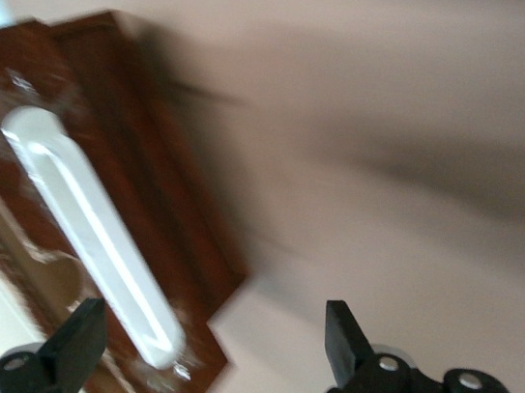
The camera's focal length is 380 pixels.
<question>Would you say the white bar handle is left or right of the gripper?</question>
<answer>Left.</answer>
